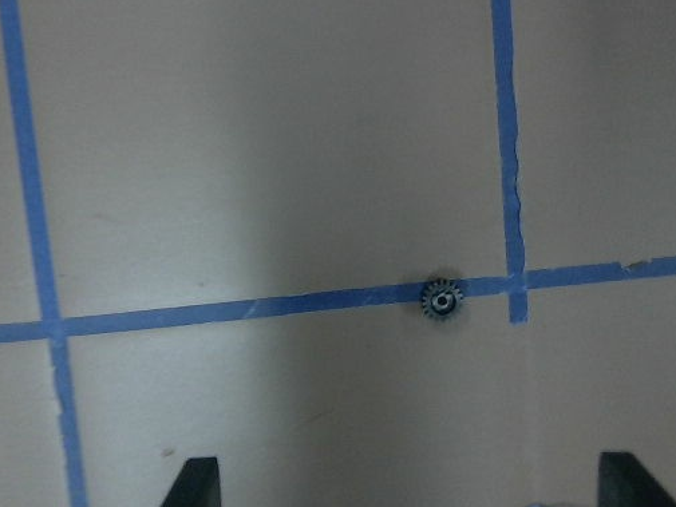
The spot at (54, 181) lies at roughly 0.31 m from the camera.
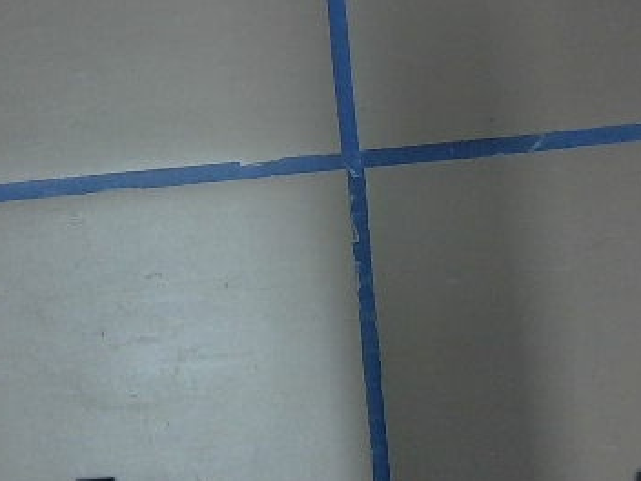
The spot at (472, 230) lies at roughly 0.48 m from the camera.
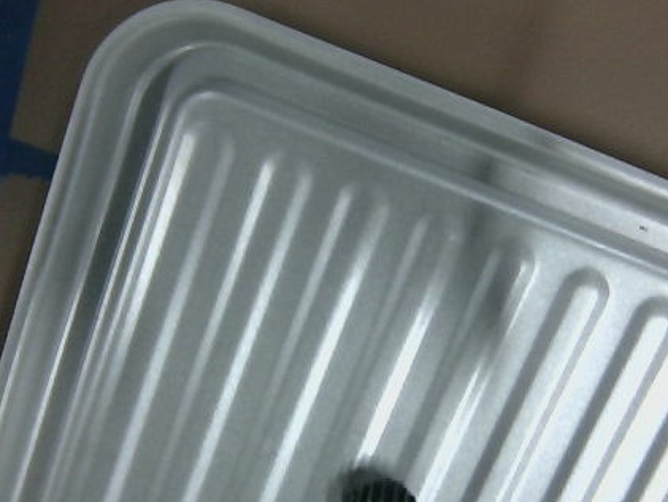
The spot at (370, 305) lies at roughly 0.19 m from the camera.
